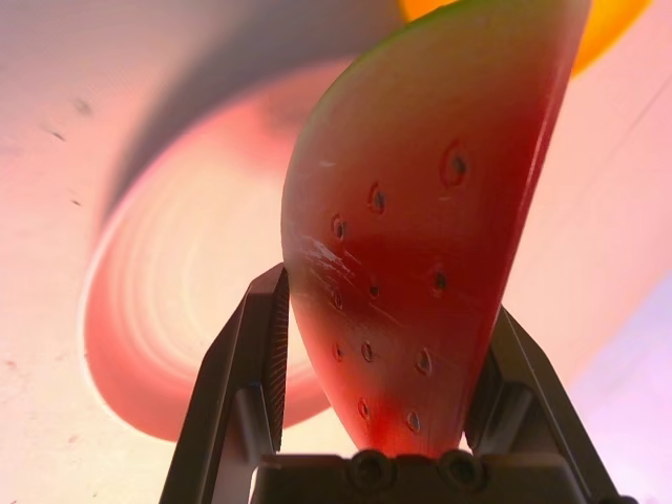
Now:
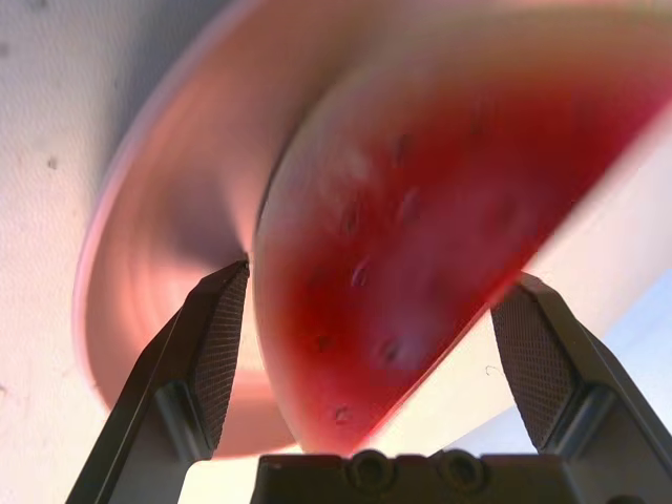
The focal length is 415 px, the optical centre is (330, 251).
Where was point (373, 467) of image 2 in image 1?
on the gripper
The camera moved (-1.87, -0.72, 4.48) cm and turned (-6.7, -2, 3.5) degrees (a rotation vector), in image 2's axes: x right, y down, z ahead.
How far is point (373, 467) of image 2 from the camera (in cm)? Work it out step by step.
Match in image 1: it moves with the camera, so can't triangulate
Depth: about 6.4 cm
